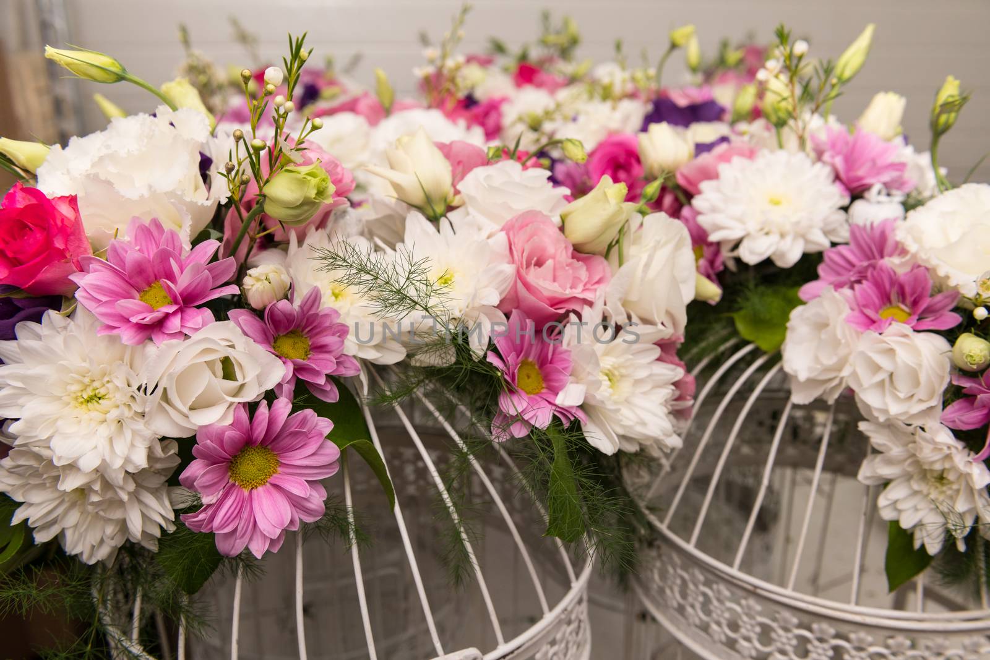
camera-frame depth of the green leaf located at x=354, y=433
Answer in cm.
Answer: 34.0
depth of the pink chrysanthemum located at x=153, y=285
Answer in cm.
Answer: 31.1
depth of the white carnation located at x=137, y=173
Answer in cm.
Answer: 33.0
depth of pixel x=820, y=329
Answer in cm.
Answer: 40.1
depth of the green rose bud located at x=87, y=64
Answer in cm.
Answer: 35.5
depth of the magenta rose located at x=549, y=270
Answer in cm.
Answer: 35.0
